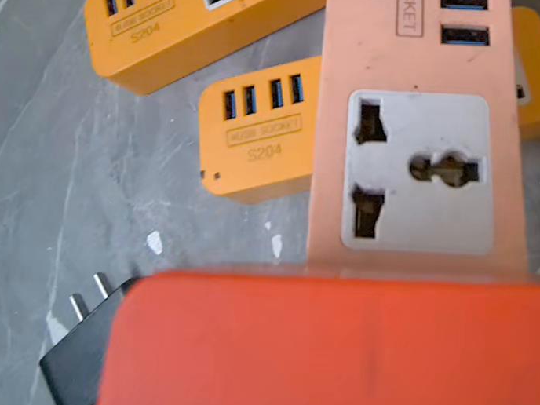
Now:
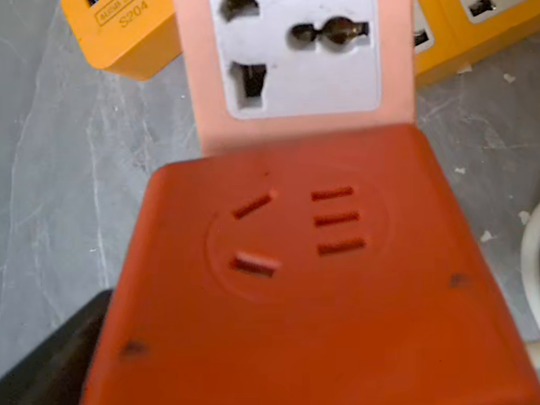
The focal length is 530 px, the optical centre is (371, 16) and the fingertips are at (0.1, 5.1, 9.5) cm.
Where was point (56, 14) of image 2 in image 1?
[78, 15]
